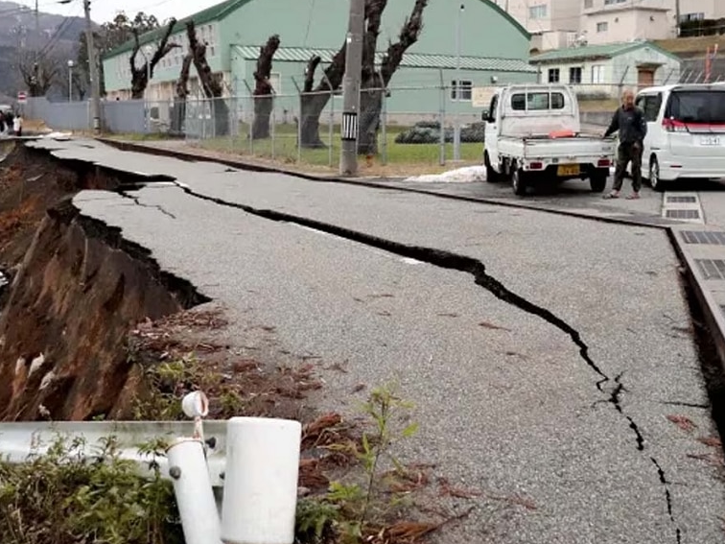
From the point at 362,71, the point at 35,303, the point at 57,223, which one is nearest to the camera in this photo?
the point at 35,303

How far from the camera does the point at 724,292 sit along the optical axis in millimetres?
7675

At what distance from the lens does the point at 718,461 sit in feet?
13.5

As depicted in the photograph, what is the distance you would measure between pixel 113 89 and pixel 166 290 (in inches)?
2803

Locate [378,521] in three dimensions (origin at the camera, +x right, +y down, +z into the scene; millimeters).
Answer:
(58, 916, 3385)

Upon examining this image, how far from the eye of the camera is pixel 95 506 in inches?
124

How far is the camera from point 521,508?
3.61 meters

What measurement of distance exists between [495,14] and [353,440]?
5378 cm

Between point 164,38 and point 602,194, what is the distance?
4341 centimetres

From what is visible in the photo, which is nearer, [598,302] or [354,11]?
[598,302]

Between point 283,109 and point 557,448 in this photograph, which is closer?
point 557,448

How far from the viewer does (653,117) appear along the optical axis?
1695 cm

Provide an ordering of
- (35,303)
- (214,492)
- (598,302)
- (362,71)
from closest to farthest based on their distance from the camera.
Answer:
(214,492) → (598,302) → (35,303) → (362,71)

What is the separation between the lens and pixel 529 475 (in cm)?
391

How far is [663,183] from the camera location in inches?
657

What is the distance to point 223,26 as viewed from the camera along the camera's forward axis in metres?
49.3

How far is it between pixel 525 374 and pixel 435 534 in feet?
6.96

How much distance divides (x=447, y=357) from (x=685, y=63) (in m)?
52.7

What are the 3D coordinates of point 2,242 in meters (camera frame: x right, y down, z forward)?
(-8.48, -0.70, 21.36)

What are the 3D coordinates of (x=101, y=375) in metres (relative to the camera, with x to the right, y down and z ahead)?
(-2.07, 0.82, 7.20)

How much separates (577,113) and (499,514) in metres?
15.8

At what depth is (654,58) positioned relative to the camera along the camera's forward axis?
52.0m

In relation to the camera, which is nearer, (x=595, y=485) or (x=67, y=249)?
(x=595, y=485)
